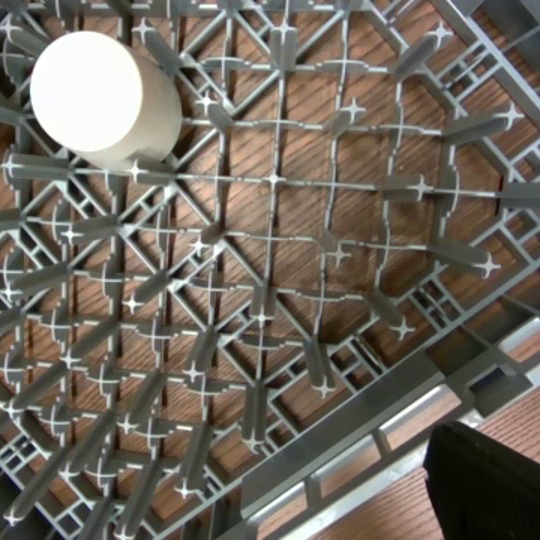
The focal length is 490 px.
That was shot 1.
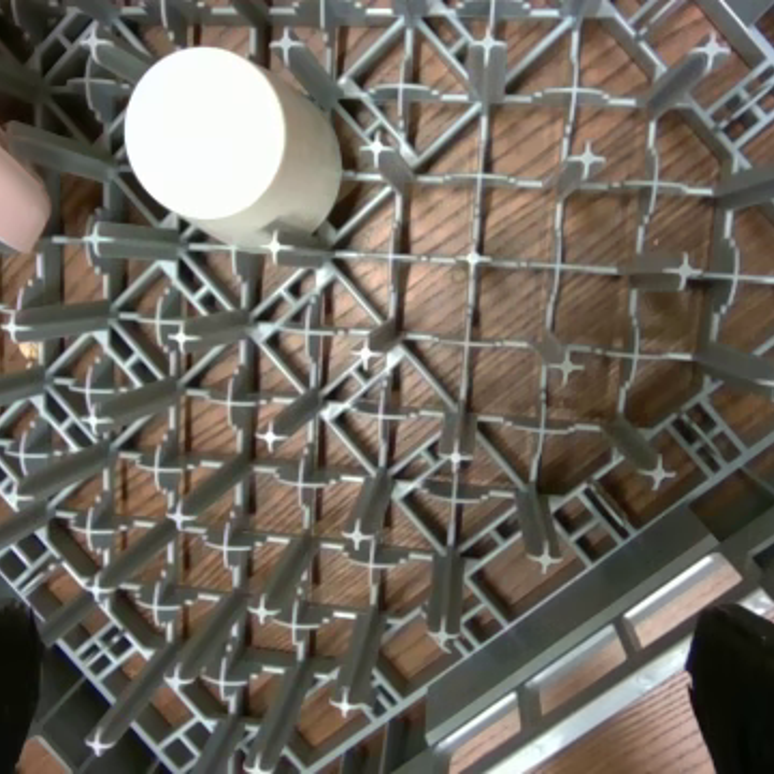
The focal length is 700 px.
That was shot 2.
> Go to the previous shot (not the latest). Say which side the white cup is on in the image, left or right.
left
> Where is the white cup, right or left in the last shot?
left
